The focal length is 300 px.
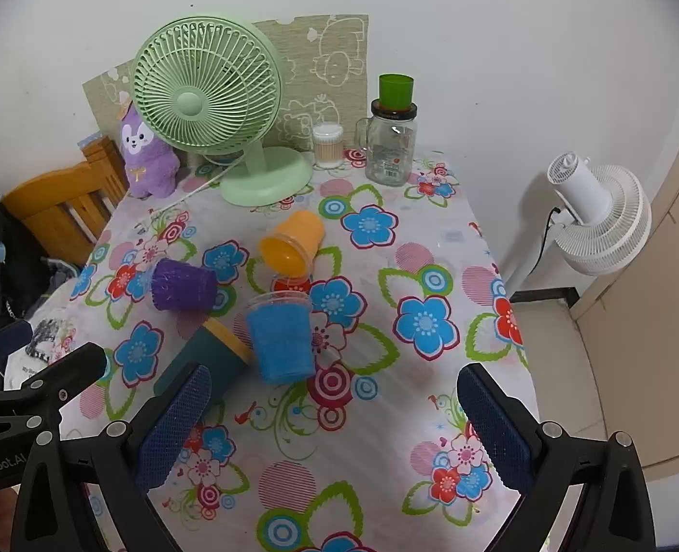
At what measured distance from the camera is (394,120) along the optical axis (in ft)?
1.303

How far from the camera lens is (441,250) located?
1.348 feet

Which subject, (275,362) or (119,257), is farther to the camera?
(119,257)

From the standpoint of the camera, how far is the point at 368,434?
270 mm

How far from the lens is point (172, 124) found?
12.46 inches

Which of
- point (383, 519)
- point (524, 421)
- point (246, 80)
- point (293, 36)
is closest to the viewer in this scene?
point (524, 421)

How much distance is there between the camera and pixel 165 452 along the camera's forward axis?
0.218ft

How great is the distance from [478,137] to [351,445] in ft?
2.089

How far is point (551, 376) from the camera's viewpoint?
970mm

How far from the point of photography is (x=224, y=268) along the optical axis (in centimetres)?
40.3

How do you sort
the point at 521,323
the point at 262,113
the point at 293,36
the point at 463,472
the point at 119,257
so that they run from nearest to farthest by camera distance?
the point at 463,472 → the point at 262,113 → the point at 293,36 → the point at 119,257 → the point at 521,323

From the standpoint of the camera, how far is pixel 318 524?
0.214 metres

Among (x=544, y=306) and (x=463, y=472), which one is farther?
(x=544, y=306)

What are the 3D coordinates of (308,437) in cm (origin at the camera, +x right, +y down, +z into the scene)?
(-3.1, 16.4, 27.0)

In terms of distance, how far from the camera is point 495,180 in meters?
0.650

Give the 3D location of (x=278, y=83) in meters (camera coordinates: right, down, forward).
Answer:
(-0.072, -0.233, 0.300)

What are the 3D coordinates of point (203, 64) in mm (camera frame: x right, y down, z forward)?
(-152, -240, 247)

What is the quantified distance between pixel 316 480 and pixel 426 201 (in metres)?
0.436

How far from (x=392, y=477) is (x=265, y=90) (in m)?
0.450

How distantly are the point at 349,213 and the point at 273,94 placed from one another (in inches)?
8.56

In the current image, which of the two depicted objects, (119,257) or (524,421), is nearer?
(524,421)

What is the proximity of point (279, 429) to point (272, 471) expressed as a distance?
0.046 metres

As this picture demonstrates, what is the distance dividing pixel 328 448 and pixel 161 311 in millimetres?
287
